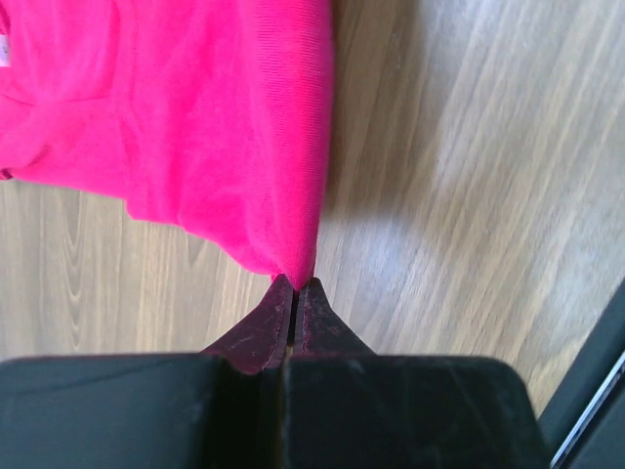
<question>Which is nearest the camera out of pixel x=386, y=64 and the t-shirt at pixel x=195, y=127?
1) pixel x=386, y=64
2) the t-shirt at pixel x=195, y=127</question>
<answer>1) pixel x=386, y=64</answer>
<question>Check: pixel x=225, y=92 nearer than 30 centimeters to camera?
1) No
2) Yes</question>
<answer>2) Yes</answer>
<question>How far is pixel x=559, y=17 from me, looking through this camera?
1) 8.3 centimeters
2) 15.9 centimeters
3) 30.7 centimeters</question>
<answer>2) 15.9 centimeters</answer>
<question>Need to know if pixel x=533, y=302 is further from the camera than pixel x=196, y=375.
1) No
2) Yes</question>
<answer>2) Yes</answer>
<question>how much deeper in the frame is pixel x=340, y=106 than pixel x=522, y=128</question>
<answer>3.6 centimeters.</answer>
